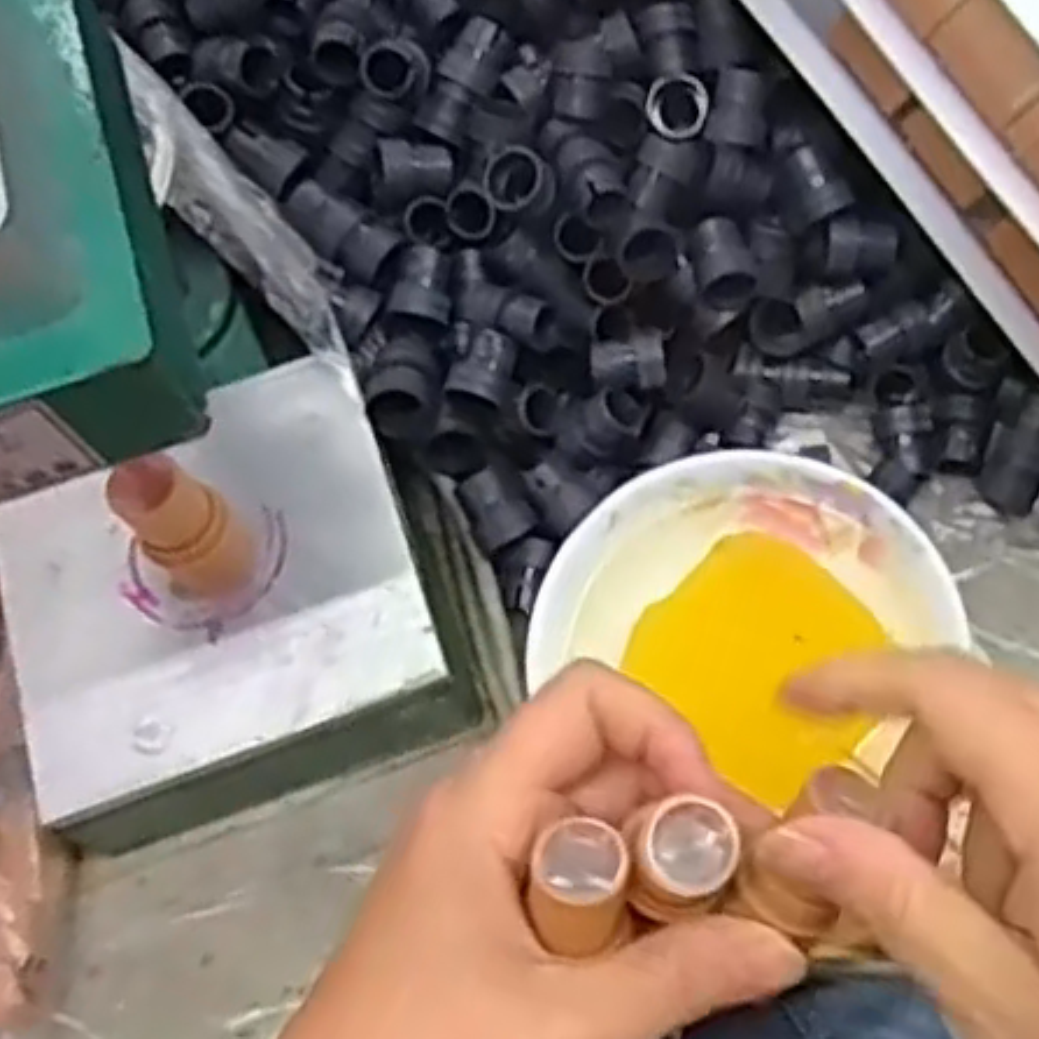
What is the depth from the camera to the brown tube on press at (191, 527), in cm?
39.6
